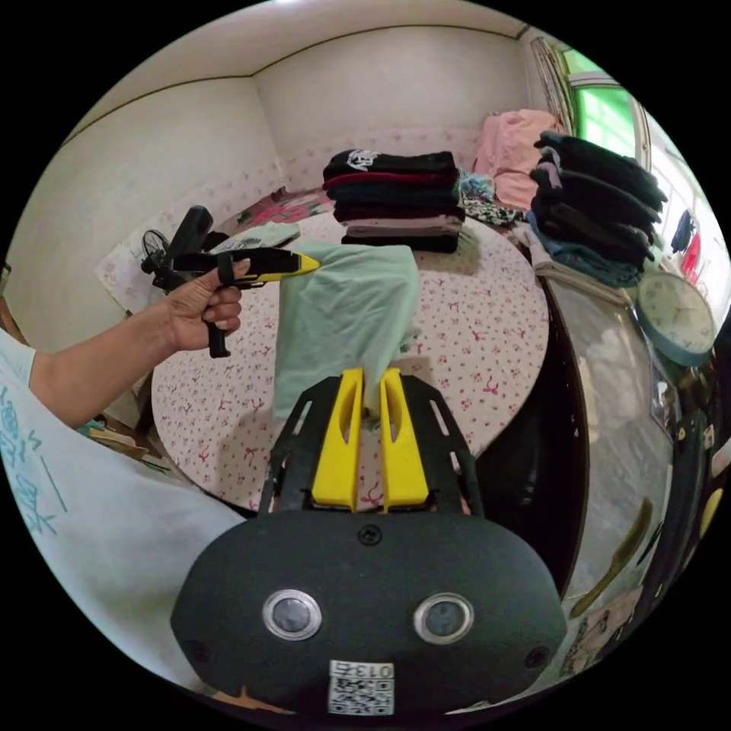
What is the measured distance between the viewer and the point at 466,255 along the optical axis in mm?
519

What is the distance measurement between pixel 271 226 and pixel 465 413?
41.11 inches

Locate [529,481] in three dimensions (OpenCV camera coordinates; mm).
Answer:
(515, 345, 505)

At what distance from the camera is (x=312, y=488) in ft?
0.199

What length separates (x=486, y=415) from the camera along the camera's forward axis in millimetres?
284

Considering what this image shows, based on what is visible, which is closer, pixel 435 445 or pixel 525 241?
pixel 435 445

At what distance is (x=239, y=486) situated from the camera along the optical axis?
0.929 feet

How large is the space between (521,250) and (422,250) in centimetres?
35.2

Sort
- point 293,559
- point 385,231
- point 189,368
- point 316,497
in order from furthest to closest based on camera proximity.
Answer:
point 385,231, point 189,368, point 316,497, point 293,559

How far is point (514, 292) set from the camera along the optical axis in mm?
413

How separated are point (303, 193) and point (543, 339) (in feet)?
9.589

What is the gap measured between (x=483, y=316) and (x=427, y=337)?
0.443 ft

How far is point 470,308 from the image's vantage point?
403mm

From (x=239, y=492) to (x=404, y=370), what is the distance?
340 millimetres

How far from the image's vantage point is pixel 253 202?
187.2cm

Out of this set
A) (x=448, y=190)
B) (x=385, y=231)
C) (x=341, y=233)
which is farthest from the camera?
(x=341, y=233)

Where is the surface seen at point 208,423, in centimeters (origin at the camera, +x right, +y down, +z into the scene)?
(-32.2, 10.4, 35.7)

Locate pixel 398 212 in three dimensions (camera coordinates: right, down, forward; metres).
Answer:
(0.084, -0.421, 0.471)

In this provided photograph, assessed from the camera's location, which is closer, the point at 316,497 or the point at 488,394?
the point at 316,497

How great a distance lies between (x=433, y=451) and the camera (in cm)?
7.2

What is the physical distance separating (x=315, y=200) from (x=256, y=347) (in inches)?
77.49

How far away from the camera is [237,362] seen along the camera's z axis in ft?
1.421

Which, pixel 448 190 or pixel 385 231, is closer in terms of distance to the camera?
pixel 448 190
